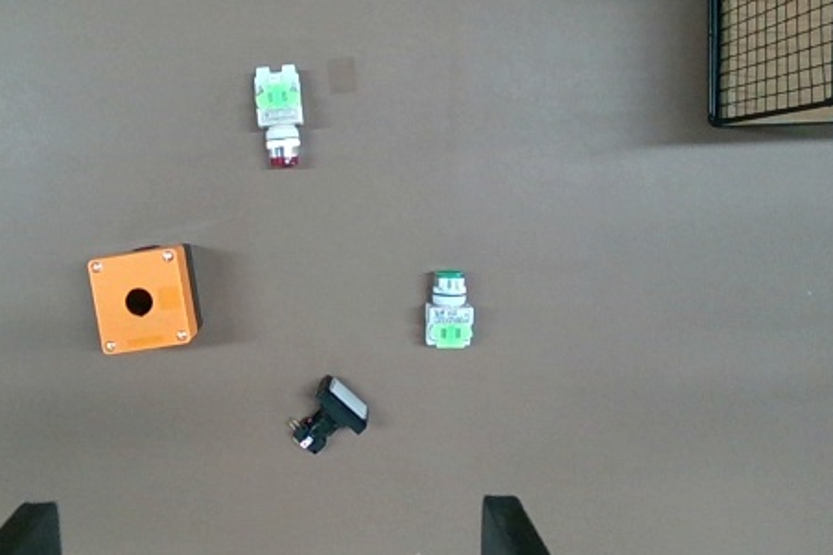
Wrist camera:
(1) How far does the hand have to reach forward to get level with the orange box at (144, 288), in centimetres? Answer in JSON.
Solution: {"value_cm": 39.9}
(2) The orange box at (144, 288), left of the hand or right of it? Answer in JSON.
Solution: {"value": "left"}
